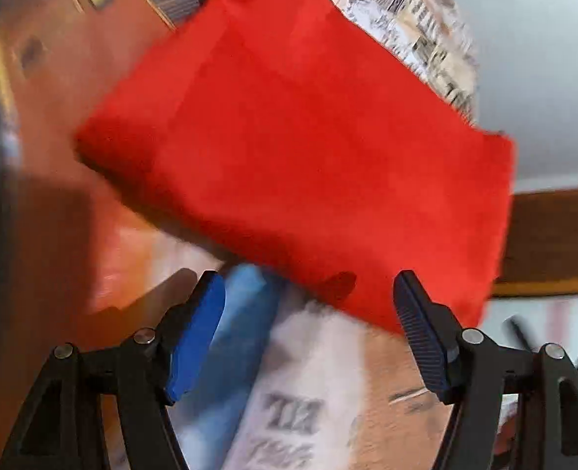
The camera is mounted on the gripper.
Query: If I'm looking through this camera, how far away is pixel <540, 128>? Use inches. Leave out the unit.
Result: 49.4
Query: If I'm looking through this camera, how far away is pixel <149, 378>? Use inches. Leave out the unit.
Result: 2.5
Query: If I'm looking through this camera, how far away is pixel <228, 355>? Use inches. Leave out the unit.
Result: 4.8
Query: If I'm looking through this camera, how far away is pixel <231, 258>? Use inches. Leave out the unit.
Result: 5.3
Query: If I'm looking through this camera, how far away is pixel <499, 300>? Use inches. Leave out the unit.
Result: 42.4
